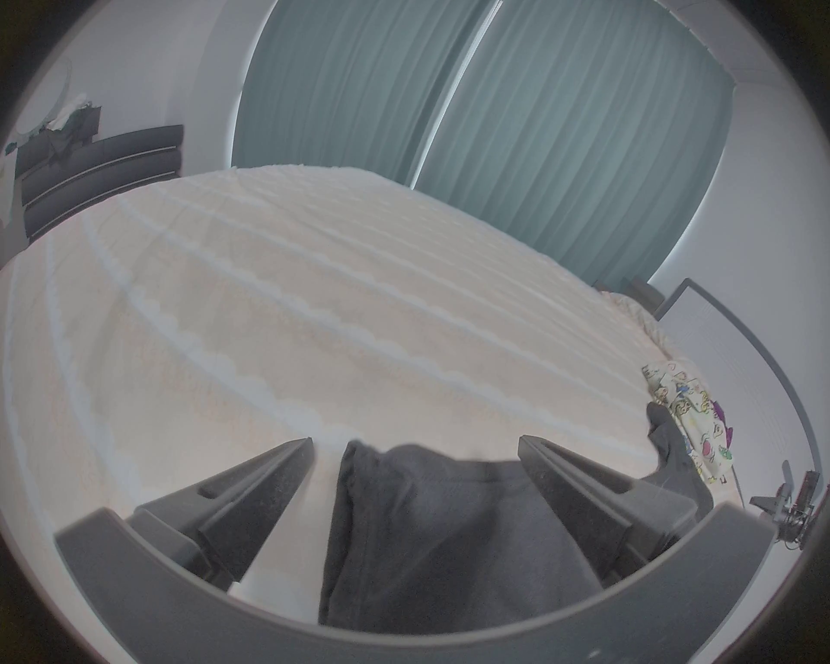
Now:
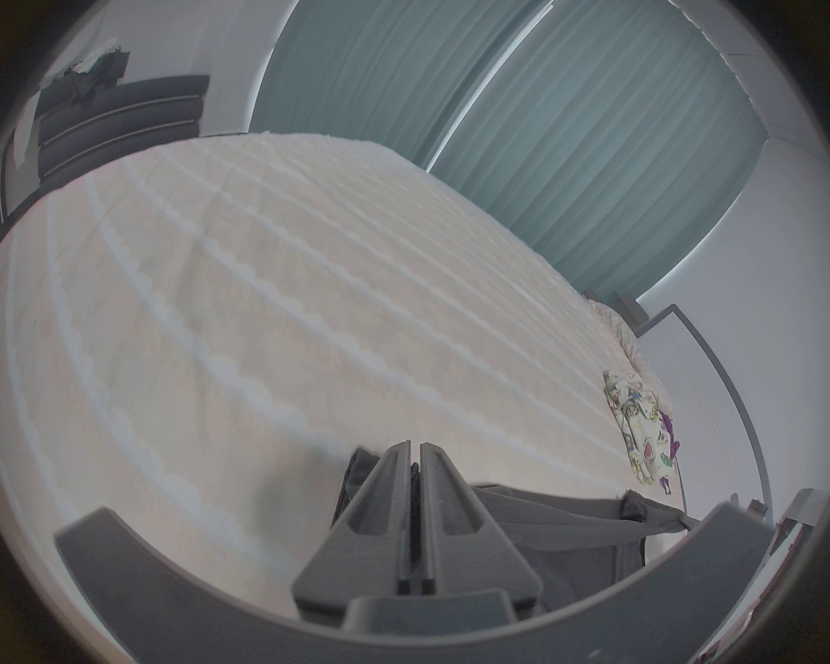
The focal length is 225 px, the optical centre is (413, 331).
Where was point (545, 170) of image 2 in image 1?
[531, 166]
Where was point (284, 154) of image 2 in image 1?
[249, 184]
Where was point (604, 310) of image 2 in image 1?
[620, 299]
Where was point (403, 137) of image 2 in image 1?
[382, 159]
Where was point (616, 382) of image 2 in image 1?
[660, 379]
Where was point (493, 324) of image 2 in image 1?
[519, 341]
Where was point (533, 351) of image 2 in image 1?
[571, 365]
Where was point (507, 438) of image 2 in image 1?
hidden
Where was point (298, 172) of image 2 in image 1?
[260, 199]
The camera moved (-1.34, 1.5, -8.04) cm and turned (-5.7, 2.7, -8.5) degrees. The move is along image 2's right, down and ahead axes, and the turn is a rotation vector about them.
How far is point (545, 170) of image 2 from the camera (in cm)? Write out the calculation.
In image 1: (531, 166)
Lens distortion: too large to triangulate
Depth by eye ≈ 103.3 cm
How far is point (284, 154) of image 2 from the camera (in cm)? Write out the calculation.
In image 1: (249, 184)
Lens distortion: too large to triangulate
Depth by eye ≈ 37.2 cm
